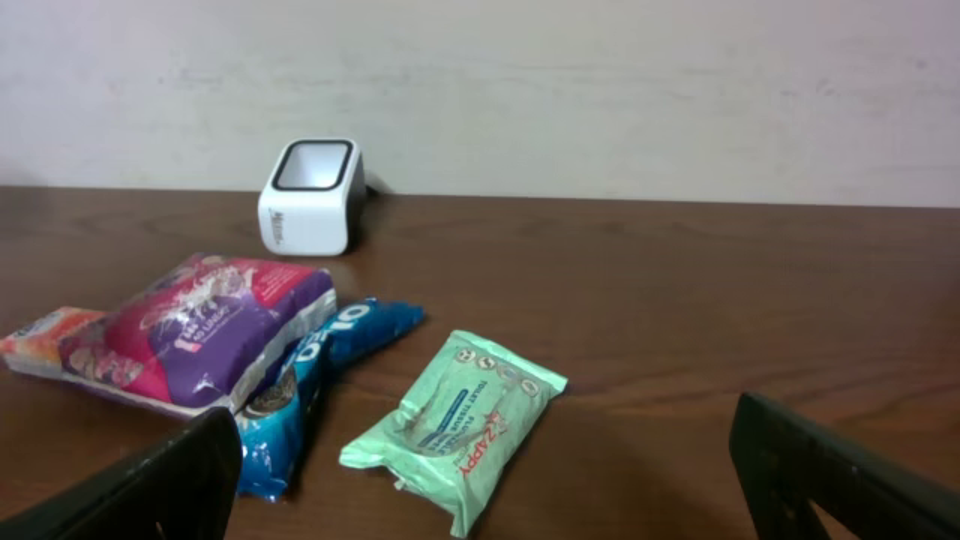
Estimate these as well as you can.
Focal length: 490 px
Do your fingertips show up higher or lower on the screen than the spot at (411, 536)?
Higher
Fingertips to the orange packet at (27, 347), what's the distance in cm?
Approx. 39.0 centimeters
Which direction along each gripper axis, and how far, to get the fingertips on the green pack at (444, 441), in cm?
Left 1.7 centimeters, down 11.9 centimeters and forward 12.4 centimeters
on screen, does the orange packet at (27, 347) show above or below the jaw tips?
Above
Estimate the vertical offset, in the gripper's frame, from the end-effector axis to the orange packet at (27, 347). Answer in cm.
Down 11.7 centimeters
